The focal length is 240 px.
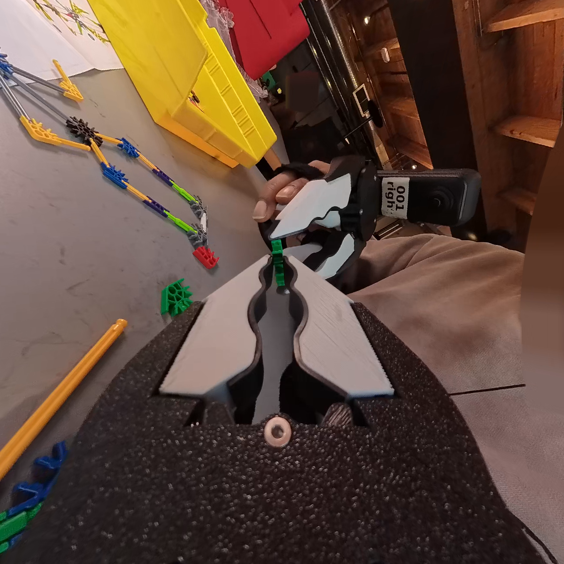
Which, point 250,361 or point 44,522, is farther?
point 250,361

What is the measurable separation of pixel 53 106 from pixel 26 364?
0.185 metres

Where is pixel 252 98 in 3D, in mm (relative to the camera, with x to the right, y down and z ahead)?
(-55, -340, 438)

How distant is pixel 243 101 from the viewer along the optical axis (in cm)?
44.7

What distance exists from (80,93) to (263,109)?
3.779ft

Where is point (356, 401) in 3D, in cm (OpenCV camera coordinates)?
(2.0, 3.2, 6.2)

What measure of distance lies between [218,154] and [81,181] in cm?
27.6

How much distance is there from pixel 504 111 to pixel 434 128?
0.843 m

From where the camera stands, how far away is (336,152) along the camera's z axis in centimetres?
135.3

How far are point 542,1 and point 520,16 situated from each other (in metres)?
0.221

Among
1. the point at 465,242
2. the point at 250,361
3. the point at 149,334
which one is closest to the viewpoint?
the point at 250,361

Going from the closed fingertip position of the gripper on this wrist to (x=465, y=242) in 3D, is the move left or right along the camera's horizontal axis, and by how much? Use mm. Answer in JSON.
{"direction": "right", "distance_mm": 267}

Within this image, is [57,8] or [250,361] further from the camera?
[57,8]

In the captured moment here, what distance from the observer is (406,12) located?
115.91 inches

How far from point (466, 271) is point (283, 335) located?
0.250 meters

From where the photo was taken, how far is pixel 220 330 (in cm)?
8.3

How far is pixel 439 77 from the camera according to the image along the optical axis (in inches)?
121.77

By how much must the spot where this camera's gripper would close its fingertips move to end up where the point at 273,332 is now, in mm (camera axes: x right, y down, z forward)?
(-10, 76, 138)

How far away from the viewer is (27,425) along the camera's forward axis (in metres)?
0.089

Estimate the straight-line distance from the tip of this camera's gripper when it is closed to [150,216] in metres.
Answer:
0.136

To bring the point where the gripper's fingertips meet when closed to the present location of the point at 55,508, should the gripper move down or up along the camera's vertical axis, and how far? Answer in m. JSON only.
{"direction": "down", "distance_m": 0.057}

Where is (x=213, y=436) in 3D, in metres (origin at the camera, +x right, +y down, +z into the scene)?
(-0.015, 0.033, 0.051)

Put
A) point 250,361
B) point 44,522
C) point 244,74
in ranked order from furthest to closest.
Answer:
point 244,74
point 250,361
point 44,522

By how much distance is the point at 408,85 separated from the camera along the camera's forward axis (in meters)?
4.583

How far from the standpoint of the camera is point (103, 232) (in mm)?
162

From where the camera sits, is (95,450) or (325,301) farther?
(325,301)

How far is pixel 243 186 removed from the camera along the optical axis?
1.548ft
